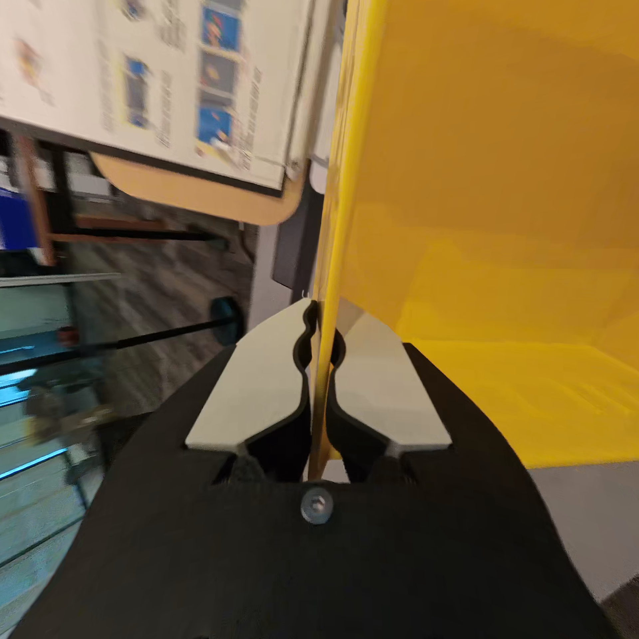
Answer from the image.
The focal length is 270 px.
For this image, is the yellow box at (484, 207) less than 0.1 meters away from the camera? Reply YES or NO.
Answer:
NO.
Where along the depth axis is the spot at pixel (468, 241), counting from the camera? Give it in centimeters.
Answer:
The camera is 17.0 centimeters from the spot at pixel (468, 241).
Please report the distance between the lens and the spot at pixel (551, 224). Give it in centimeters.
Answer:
Its depth is about 16.9 centimeters.
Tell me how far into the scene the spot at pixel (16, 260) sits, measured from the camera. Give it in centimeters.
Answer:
Around 448.1 centimeters.
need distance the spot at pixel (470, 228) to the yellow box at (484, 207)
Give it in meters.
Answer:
It's about 0.013 meters.
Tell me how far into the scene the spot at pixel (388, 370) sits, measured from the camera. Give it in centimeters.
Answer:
Roughly 8.3 centimeters.
